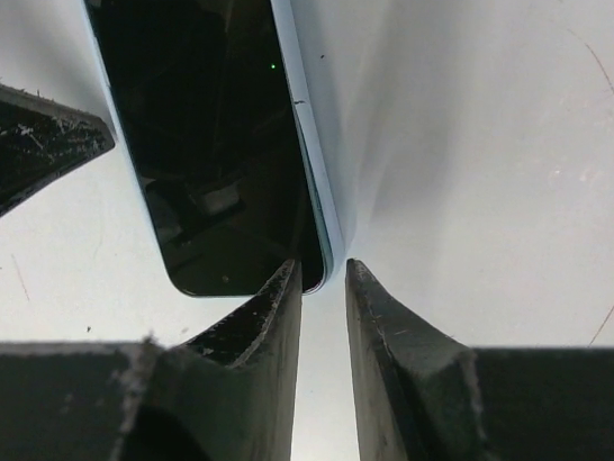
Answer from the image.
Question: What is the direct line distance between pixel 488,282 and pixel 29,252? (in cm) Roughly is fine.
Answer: 22cm

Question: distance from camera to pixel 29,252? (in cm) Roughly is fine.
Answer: 23cm

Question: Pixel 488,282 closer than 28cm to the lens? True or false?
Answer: true

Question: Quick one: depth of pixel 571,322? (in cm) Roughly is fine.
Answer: 15cm

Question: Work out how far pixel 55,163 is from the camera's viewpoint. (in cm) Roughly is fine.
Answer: 16cm

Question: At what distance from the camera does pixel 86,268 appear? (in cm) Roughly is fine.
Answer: 22cm

